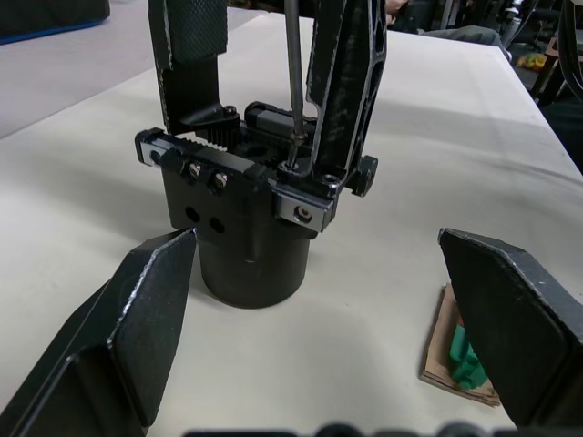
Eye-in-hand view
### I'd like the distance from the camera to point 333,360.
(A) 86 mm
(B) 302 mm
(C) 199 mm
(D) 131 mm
D

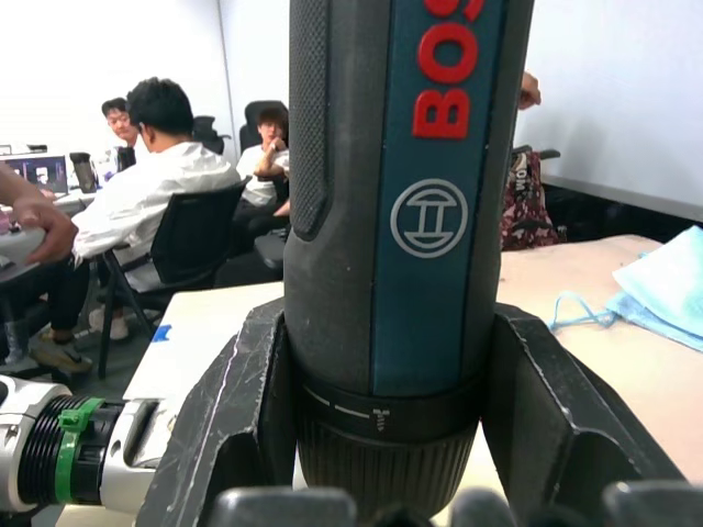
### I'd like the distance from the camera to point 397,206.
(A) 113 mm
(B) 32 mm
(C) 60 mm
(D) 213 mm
C

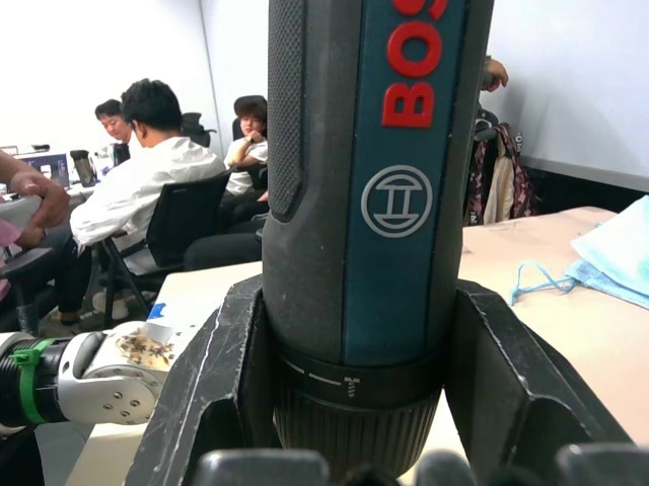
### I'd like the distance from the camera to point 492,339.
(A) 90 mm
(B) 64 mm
B

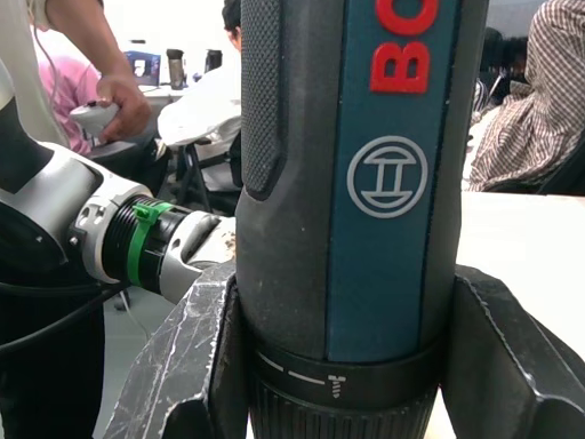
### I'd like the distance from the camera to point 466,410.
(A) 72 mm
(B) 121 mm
A

